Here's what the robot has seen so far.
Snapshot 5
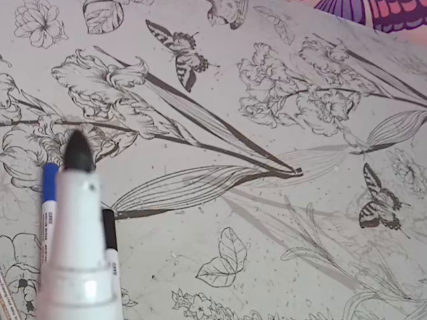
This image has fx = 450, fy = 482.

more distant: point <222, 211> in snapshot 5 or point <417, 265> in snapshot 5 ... point <417, 265> in snapshot 5
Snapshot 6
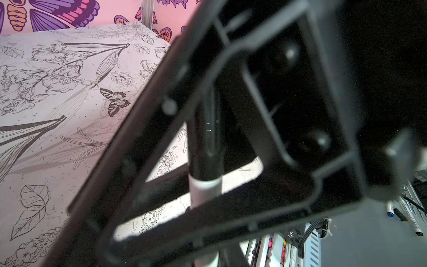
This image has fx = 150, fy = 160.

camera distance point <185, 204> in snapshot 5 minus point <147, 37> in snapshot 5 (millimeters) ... -98
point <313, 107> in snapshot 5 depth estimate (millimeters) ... 605
